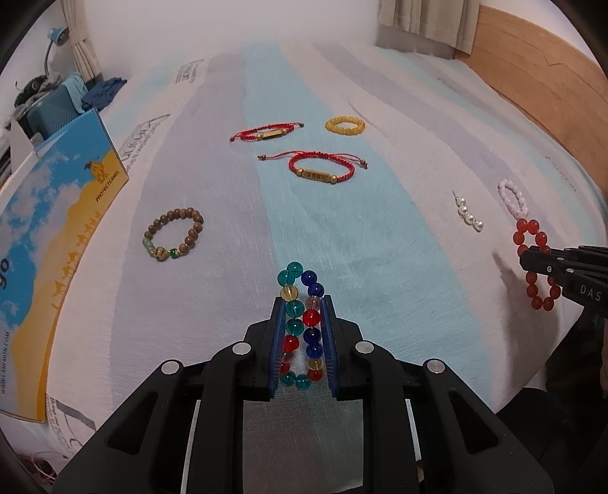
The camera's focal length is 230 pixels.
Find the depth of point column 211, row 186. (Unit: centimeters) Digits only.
23.1
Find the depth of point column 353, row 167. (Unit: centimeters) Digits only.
24.0
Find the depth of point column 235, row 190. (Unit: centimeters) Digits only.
22.6
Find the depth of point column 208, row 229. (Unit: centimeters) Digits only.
19.7
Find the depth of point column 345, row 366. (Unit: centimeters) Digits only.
7.3
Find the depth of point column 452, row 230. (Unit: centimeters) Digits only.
20.1
